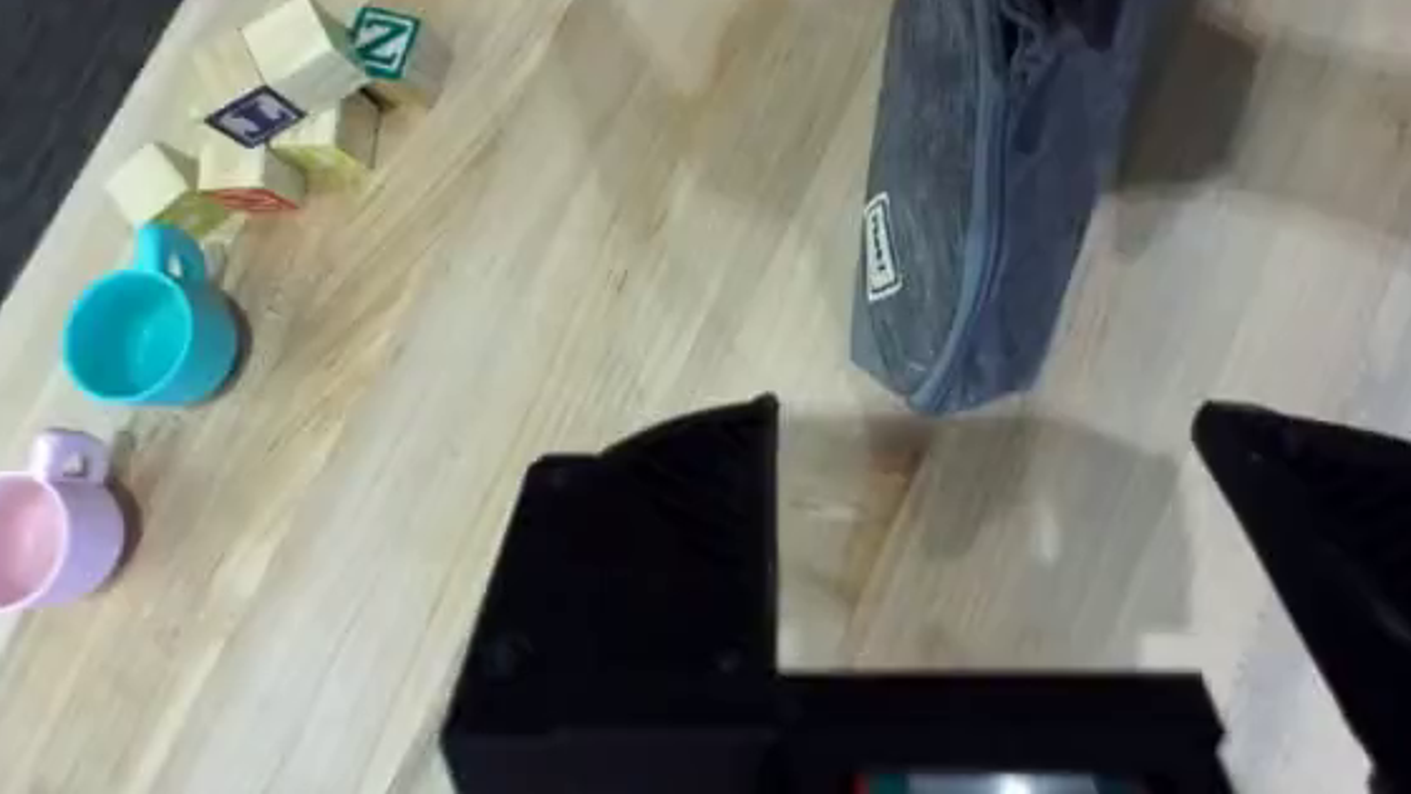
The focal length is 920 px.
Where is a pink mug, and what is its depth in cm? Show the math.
Position in the image: (51, 515)
Edges: (54, 429), (54, 603)
Size in the image = 603 - 429 = 174 px
Real size: about 6.8 cm
Depth = focal length * real size / size in the image = 920 * 6.8 / 174 = 36.0 cm
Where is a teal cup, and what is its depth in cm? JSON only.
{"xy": [152, 328], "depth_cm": 39.5}
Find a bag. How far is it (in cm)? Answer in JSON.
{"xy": [1004, 117], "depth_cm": 29.2}
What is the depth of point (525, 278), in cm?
39.7
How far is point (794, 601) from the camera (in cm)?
36.2
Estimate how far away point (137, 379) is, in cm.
39.0
